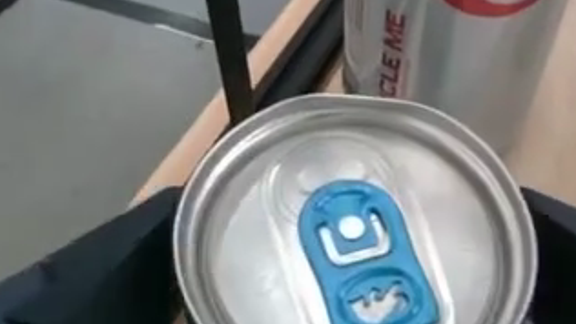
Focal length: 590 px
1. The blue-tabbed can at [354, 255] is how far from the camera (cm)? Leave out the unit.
8.2
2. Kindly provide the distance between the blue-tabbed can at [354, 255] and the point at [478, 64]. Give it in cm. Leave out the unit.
9.8
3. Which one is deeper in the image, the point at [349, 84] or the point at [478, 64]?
point at [349, 84]
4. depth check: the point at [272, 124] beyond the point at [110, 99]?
No.
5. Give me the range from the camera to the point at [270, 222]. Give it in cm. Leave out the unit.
8.6
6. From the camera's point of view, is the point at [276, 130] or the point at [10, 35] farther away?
point at [10, 35]
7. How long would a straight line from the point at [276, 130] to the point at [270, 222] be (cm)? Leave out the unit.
1.5
